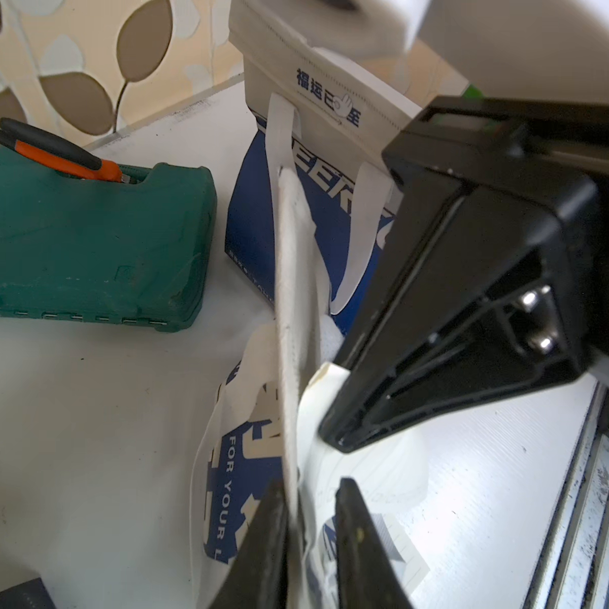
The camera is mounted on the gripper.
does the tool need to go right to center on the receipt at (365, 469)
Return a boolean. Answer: True
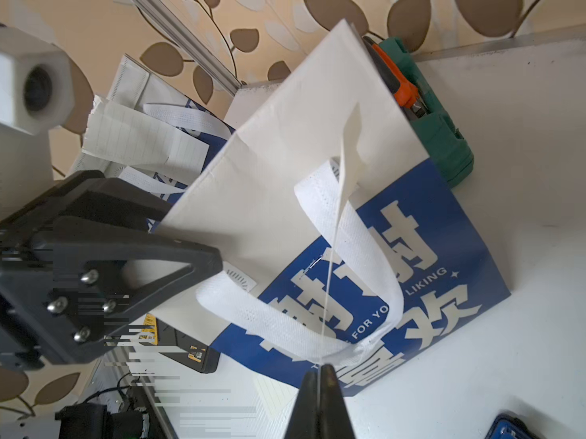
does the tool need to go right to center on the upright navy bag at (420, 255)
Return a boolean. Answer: True
